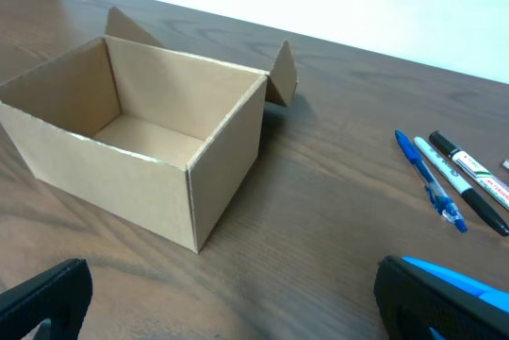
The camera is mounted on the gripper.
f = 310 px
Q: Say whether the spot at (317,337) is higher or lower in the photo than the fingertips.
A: lower
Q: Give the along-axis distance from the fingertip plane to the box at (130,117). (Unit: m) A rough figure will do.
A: 0.31 m
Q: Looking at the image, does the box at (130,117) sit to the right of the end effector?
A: nope
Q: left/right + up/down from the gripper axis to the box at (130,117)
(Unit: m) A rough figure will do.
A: left 0.13 m and down 0.03 m
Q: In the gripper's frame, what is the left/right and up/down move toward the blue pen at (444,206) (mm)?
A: right 203 mm and down 80 mm
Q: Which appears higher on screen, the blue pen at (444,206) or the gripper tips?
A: the blue pen at (444,206)
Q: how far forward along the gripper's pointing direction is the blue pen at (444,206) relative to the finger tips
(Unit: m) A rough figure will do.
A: 0.18 m
